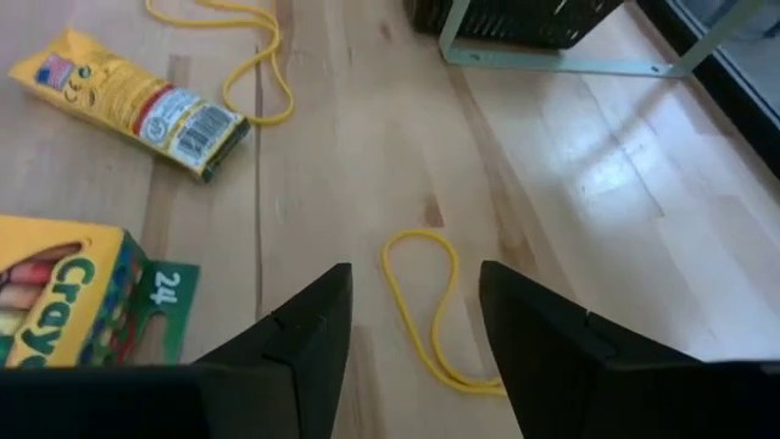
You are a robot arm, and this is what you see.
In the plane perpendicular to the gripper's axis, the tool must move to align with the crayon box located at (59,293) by 11.1 cm left and 0.9 cm down.
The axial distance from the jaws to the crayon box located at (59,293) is 0.8 cm.
